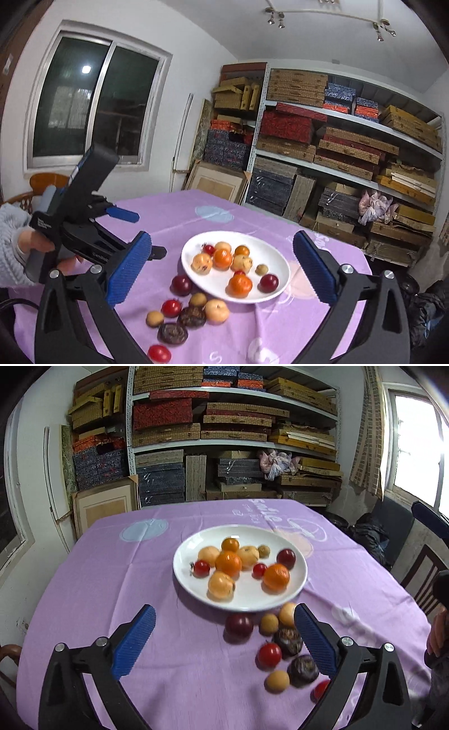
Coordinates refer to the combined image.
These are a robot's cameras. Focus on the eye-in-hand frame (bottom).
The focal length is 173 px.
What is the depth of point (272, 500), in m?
0.76
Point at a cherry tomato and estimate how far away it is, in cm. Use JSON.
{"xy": [269, 654], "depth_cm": 18.3}
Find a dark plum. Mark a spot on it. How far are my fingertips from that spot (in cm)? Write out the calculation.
Where the fingertips would meet: pixel (224, 601), depth ≈ 13.1 cm
Dark plum: pixel (286, 558), depth ≈ 32.5 cm
Ahead = object depth - fingertip depth = 32.5 - 13.1 = 19.4 cm
Right of the fingertips ≈ 12.0 cm
Down from the fingertips ≈ -3.1 cm
Distance = sqrt(ahead^2 + right^2 + down^2) = sqrt(19.4^2 + 12.0^2 + (-3.1)^2) = 23.0 cm
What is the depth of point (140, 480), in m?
1.19
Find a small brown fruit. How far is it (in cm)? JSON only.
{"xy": [264, 550], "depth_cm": 36.2}
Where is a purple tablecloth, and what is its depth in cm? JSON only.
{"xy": [112, 585], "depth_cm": 30.4}
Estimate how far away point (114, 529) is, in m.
0.51
